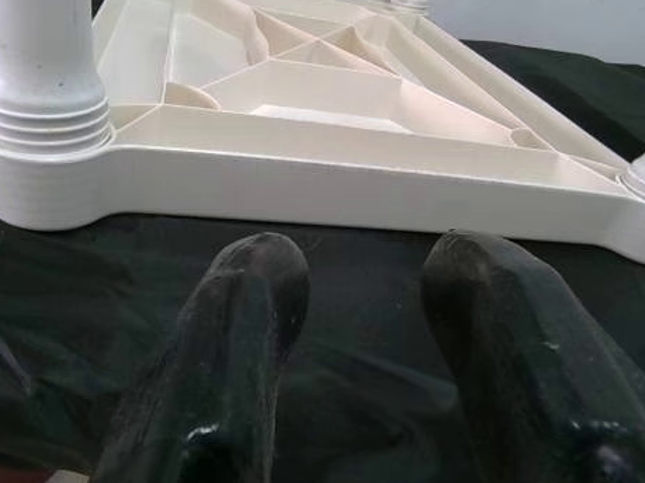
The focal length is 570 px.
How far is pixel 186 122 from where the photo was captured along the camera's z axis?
28.0 cm

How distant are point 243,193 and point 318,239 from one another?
42 millimetres

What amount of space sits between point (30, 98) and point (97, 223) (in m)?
0.062

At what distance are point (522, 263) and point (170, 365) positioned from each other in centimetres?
4.9

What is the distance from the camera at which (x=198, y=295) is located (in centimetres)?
7.6

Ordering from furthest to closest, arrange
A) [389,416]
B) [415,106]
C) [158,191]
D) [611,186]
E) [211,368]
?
[415,106] → [611,186] → [158,191] → [389,416] → [211,368]

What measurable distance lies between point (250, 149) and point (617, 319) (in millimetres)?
199

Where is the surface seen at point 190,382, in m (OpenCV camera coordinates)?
(-0.014, 0.015, 0.061)

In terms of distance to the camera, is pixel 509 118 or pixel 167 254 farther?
pixel 509 118

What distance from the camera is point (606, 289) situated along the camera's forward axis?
0.964ft

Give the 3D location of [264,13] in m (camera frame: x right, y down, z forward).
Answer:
(-0.053, -0.208, 0.514)

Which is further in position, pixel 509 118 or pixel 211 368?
pixel 509 118

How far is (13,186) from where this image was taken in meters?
0.214

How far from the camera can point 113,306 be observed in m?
0.204

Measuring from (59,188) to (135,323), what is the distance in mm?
63

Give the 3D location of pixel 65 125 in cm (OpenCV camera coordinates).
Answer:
(-9.4, -4.3, 20.7)

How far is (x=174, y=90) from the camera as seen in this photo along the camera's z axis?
0.298 metres

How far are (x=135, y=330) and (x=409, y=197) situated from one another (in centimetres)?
14.5

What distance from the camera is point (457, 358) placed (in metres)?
0.089

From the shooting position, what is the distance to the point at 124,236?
23.9 cm

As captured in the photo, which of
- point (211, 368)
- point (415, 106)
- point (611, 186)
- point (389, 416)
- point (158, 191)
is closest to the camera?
point (211, 368)

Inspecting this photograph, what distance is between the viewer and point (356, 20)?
617 millimetres

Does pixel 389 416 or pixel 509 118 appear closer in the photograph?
pixel 389 416
